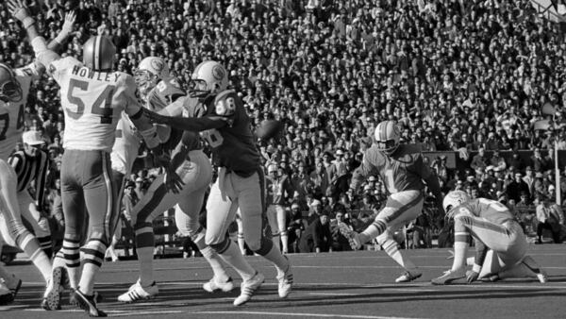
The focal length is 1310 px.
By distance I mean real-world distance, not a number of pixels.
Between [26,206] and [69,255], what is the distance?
7.48ft

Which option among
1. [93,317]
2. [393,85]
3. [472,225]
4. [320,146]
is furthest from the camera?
[393,85]

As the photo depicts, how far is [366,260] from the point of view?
62.1ft

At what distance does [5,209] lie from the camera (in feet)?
38.3

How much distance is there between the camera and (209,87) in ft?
38.8

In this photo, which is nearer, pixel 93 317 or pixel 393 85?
pixel 93 317

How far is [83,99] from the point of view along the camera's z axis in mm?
10711

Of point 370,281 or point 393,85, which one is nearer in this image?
point 370,281

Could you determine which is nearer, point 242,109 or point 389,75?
point 242,109

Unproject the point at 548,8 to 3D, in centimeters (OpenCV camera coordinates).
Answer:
(842, -477, 4159)

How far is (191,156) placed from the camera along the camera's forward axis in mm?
12812

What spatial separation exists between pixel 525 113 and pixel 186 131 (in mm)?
22737

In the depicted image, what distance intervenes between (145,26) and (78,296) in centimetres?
2516

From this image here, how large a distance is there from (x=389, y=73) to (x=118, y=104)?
2462 cm

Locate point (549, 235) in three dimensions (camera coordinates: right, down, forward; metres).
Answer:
(5.33, 1.52, 26.23)

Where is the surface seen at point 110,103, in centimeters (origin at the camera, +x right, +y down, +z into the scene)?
(-140, -46, 1069)

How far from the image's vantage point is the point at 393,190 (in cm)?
1463

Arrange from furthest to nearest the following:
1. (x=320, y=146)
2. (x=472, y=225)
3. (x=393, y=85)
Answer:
(x=393, y=85) > (x=320, y=146) > (x=472, y=225)

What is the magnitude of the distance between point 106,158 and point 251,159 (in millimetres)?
1395

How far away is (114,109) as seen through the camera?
10711 millimetres

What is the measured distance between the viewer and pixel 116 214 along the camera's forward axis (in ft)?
35.3

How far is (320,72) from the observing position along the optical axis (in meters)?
34.0

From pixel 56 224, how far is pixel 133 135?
9.55 m
